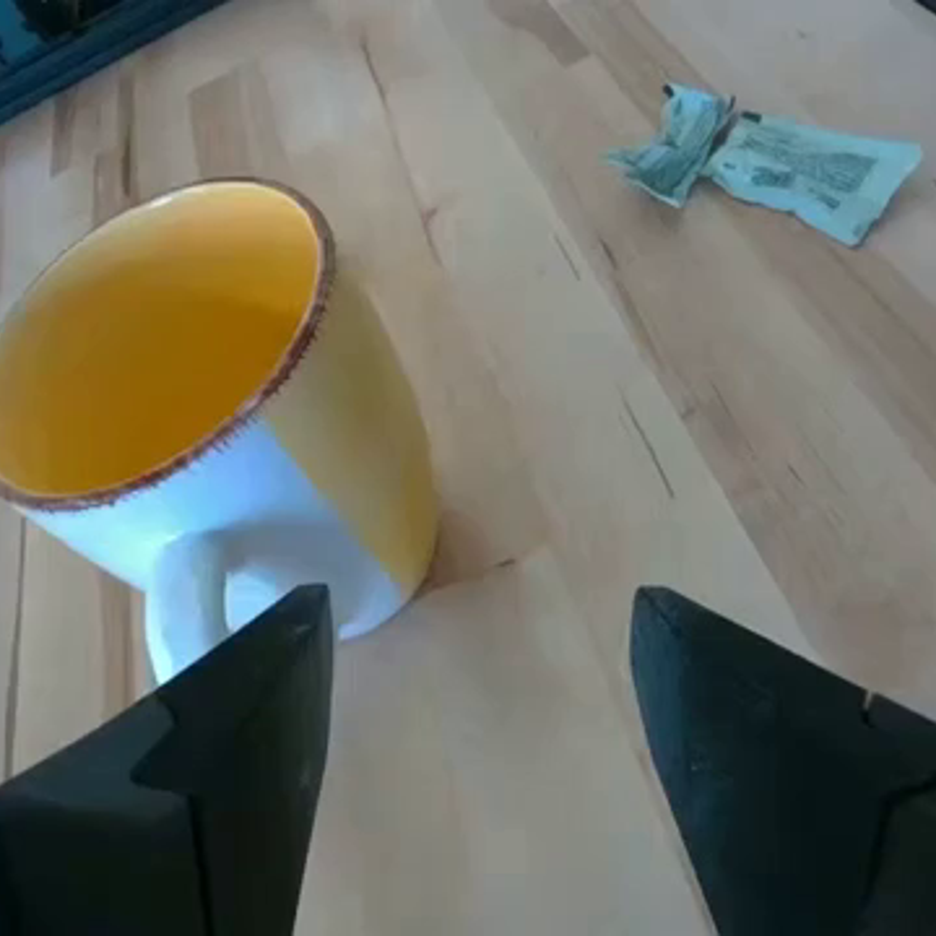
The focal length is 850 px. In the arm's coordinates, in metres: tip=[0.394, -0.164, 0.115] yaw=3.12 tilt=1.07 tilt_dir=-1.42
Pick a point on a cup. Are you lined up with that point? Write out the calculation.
Cup: pixel (149, 321)
Where the gripper would land if it went straight down: (598, 846)
Offset right in the image ≈ -0.080 m
Offset up in the image ≈ 0.104 m
Image right, in the arm's axes = (cos(yaw), sin(yaw)) = (cos(3.12), sin(3.12)) = (-1.000, 0.022)
Image up, in the arm's axes = (-sin(yaw), cos(yaw)) = (-0.022, -1.000)
Move = offset right · image right + offset up · image up = -0.080 · (-1.000, 0.022) + 0.104 · (-0.022, -1.000) = (0.078, -0.106) m
Target = tip + move = (0.394, -0.164) + (0.078, -0.106) = (0.472, -0.270) m
Distance to move = √(0.078² + (-0.106)²) = 0.132 m
Lined up (within 0.02 m)? 0.132 ≥ 0.02, so no
